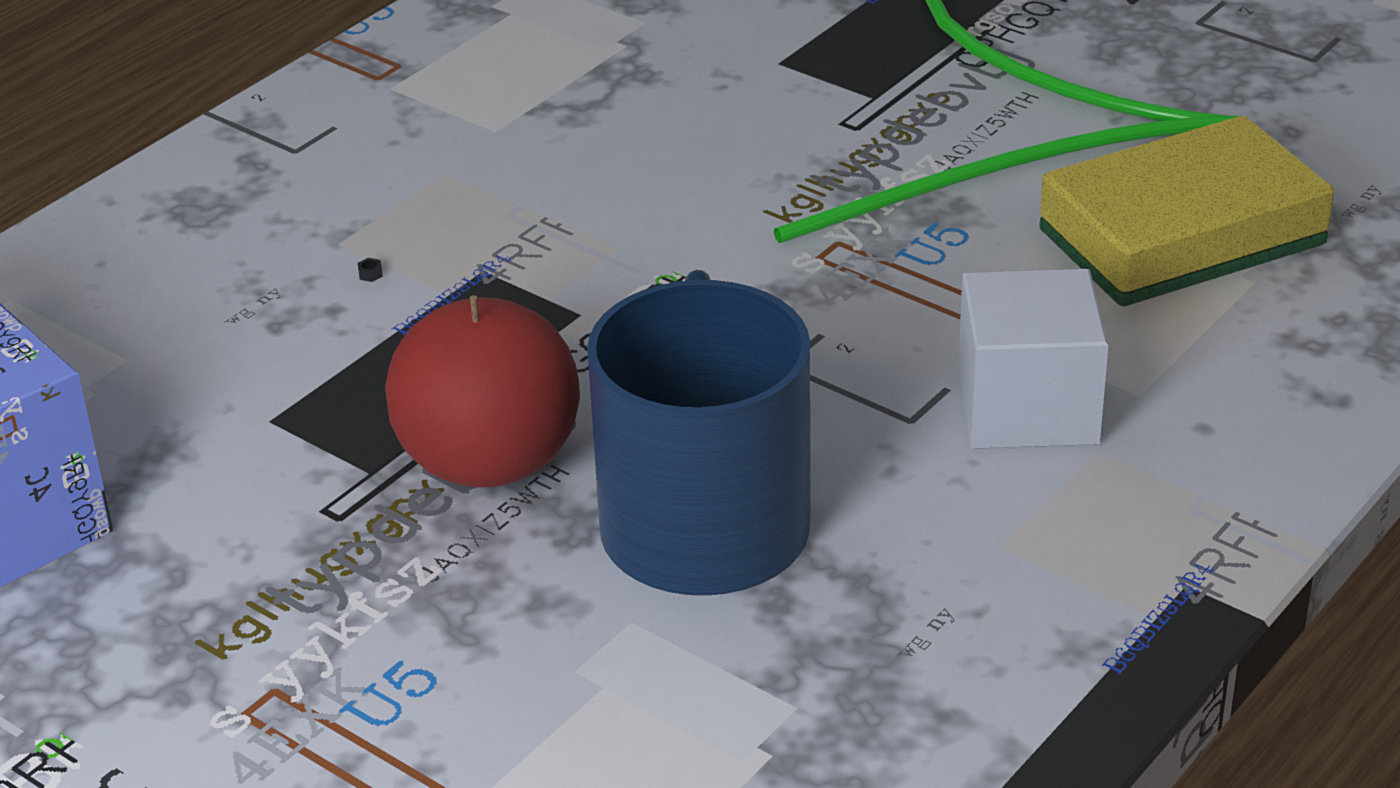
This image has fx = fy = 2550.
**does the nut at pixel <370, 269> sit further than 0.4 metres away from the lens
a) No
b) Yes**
b)

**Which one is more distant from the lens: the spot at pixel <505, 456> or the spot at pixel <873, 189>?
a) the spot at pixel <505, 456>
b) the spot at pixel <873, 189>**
b)

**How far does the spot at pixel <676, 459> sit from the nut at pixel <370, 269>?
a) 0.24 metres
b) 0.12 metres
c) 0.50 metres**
a)

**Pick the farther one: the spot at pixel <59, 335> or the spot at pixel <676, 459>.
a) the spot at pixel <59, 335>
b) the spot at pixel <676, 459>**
a)

